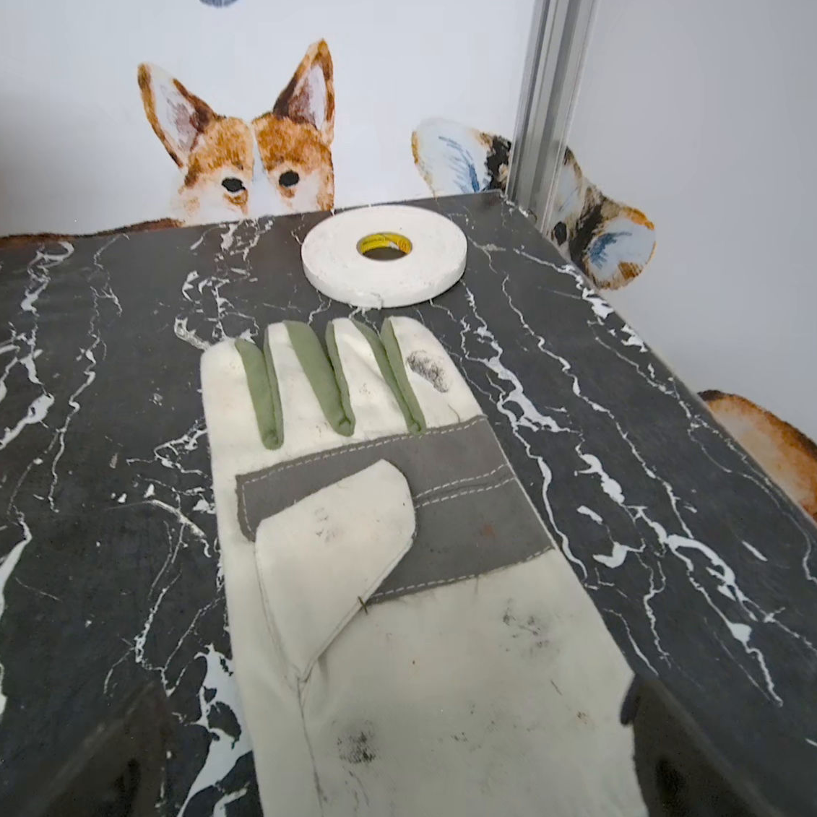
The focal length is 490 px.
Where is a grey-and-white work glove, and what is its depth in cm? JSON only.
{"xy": [431, 667], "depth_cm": 17.6}
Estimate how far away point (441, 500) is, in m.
0.220
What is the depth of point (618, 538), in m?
0.216
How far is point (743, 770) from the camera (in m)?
0.066
